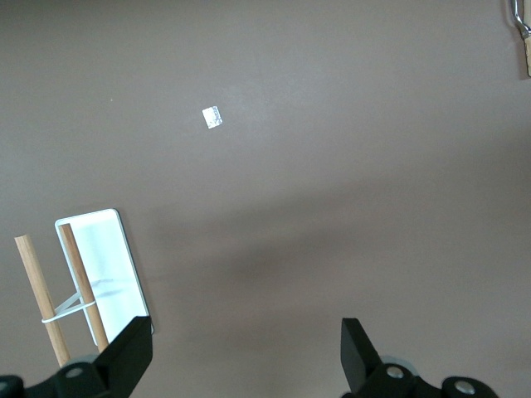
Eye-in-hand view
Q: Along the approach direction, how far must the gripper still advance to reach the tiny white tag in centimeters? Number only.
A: 36.2
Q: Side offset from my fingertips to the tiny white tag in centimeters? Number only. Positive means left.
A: 7.8
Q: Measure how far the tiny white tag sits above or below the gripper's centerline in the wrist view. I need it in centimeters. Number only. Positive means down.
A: -16.5
